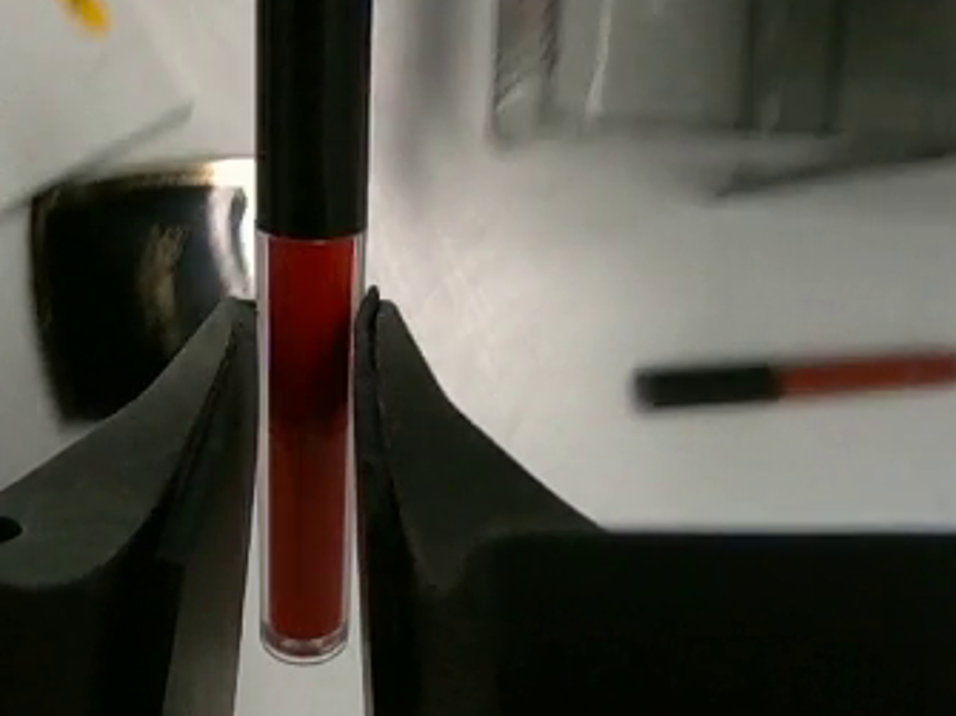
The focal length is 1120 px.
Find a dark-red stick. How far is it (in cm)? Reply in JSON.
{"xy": [315, 72], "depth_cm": 12.4}
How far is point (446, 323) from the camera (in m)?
0.321
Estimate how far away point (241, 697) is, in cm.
30.3
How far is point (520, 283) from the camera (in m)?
0.325
